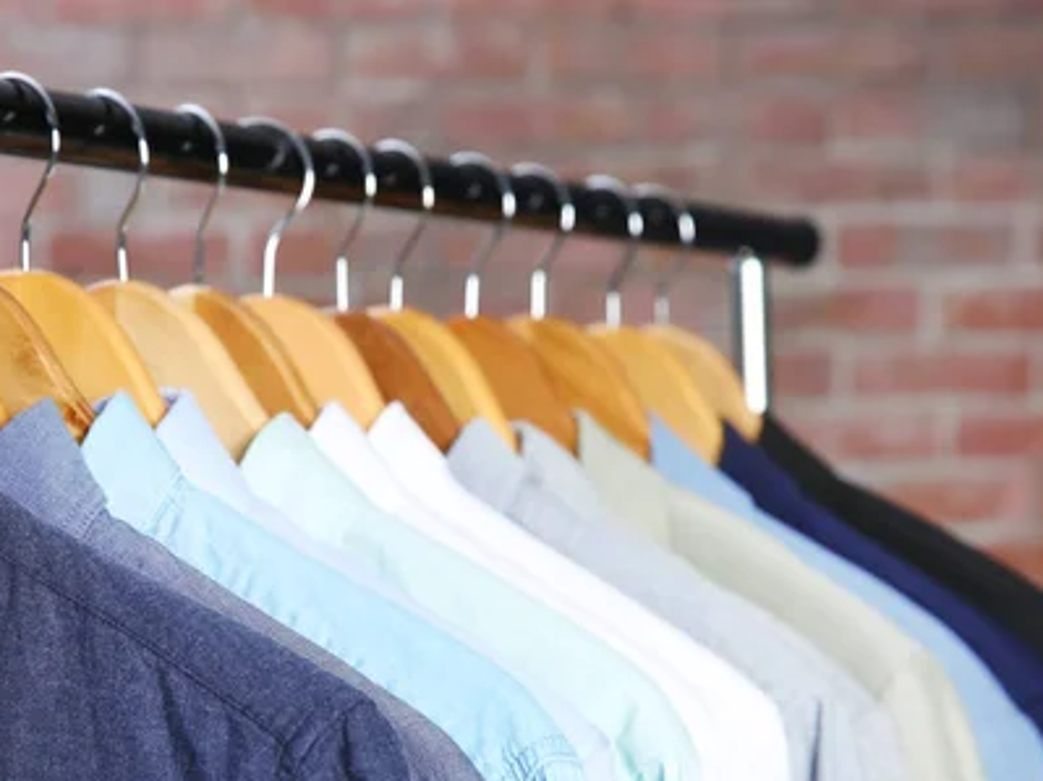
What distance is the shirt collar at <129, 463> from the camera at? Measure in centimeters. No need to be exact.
123 centimeters
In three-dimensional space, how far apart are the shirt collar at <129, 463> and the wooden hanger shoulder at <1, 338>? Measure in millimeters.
73 millimeters
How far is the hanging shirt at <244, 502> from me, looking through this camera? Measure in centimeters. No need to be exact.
126 centimeters
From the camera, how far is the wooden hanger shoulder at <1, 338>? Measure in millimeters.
1256 millimeters
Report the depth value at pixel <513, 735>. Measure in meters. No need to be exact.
1.19 meters
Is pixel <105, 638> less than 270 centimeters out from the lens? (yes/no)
yes
